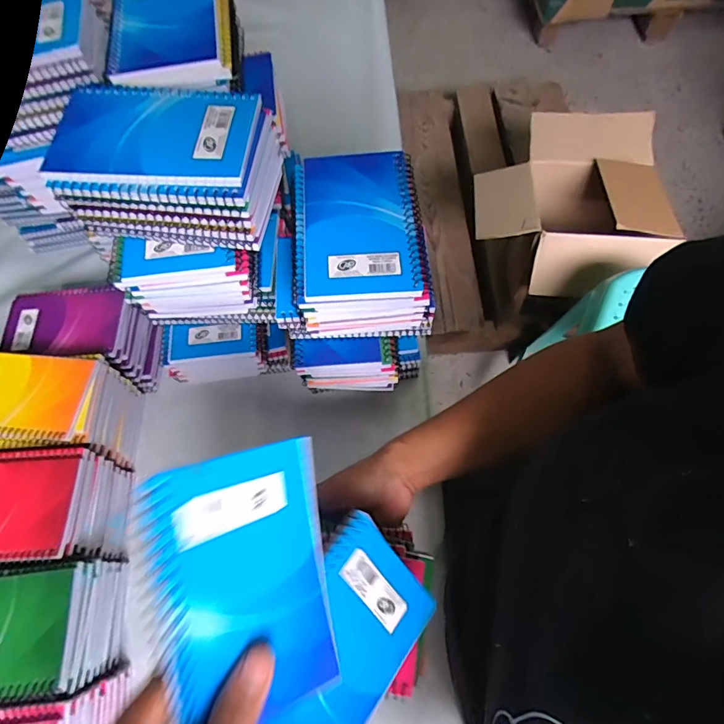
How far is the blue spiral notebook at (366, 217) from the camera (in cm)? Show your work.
Edge pixels: (366, 153), (366, 298)
True size ≈ 10.7 cm
Apparent size = 298 − 153 = 145 px
Focal length ≈ 440 px
Depth = focal length × true size / apparent size = 440 × 10.7 / 145 = 32.5 cm
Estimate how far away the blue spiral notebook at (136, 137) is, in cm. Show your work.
Edge pixels: (55, 133), (252, 138)
True size ≈ 13.2 cm
Apparent size = √((252 − 55)² + (138 − 133)²) = 197 px
Depth = focal length × true size / apparent size = 440 × 13.2 / 197 = 29.5 cm
